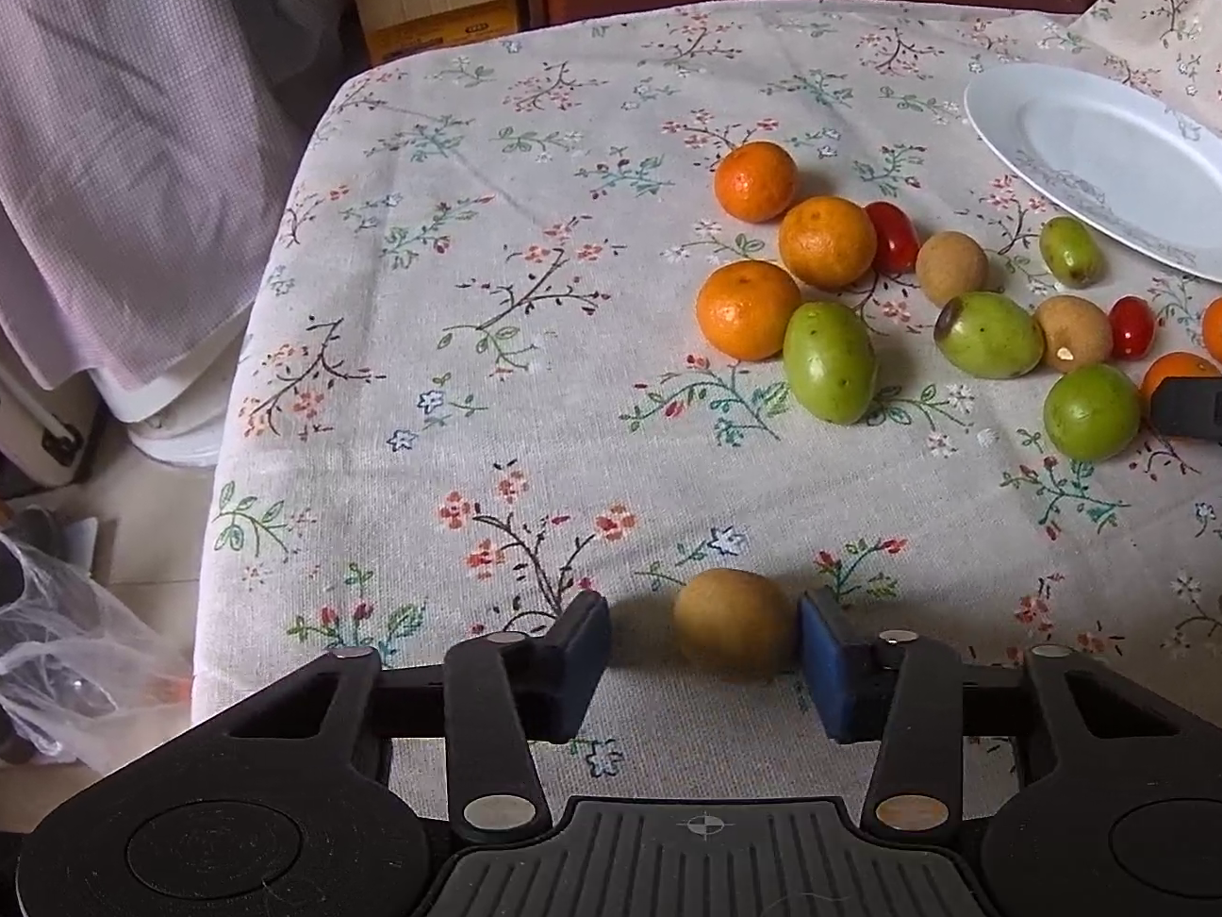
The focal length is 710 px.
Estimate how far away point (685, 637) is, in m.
0.152
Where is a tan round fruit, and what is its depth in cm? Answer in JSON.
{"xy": [734, 622], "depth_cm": 14.5}
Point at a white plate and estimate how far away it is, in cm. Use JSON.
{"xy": [1132, 166], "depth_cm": 31.9}
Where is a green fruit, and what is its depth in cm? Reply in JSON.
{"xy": [829, 354], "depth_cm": 19.8}
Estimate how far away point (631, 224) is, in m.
0.271
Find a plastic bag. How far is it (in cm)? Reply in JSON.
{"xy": [132, 677], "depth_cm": 33.6}
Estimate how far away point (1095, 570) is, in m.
0.180
